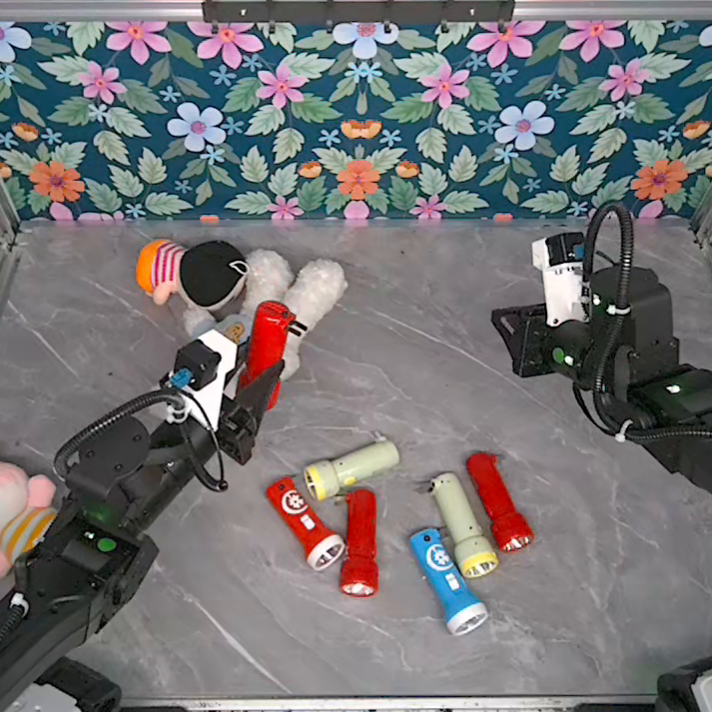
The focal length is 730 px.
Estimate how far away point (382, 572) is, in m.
0.86
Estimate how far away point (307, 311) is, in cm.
100.0
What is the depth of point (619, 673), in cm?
80.0
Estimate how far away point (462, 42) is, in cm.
101.4
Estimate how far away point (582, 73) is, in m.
1.05
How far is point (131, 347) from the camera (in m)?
1.07
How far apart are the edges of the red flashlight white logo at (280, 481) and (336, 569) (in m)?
0.12
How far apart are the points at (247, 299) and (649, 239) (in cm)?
67.1
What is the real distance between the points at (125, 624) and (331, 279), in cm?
49.3
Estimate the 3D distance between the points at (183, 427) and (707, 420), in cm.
43.4
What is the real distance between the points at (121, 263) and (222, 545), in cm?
50.1
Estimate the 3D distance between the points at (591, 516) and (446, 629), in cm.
24.2
